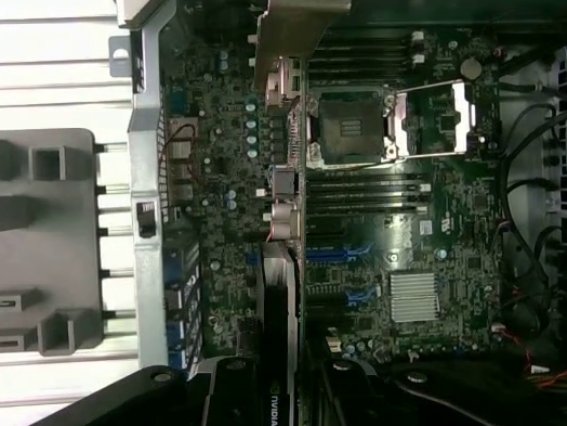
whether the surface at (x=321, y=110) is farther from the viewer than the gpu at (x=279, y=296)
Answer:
yes
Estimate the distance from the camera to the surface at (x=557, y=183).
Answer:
422 millimetres
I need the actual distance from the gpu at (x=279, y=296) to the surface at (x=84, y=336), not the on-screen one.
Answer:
310 millimetres
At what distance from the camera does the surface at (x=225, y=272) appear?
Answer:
390 millimetres
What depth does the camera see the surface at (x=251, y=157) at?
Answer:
382 millimetres
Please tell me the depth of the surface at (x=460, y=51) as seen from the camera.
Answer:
398 millimetres
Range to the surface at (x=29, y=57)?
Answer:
383 millimetres
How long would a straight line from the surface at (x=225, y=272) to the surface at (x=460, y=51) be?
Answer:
298 millimetres
